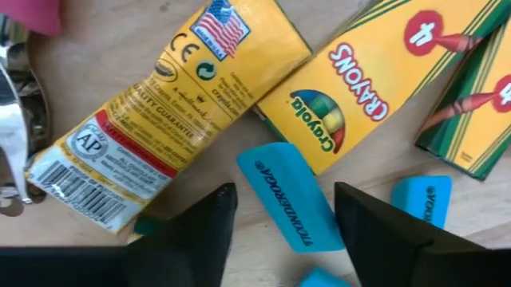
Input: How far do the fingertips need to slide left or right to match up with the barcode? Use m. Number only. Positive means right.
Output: -0.069
